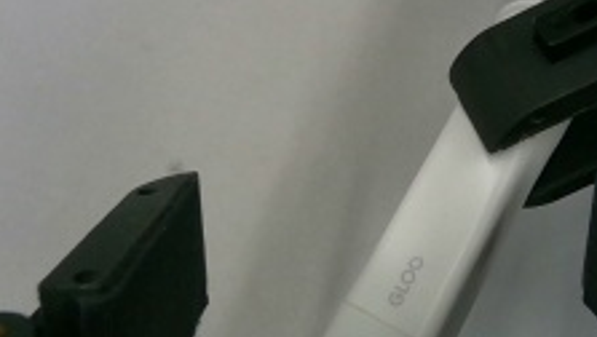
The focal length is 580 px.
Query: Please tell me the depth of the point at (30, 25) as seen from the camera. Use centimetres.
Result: Approximately 21.7 cm.
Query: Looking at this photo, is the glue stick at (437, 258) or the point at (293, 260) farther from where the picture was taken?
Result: The point at (293, 260).
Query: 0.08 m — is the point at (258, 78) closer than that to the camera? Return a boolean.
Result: False
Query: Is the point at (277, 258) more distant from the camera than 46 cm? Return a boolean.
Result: False
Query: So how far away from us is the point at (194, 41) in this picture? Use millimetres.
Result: Approximately 213 mm.
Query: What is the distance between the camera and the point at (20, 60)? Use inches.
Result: Approximately 8.3 in.
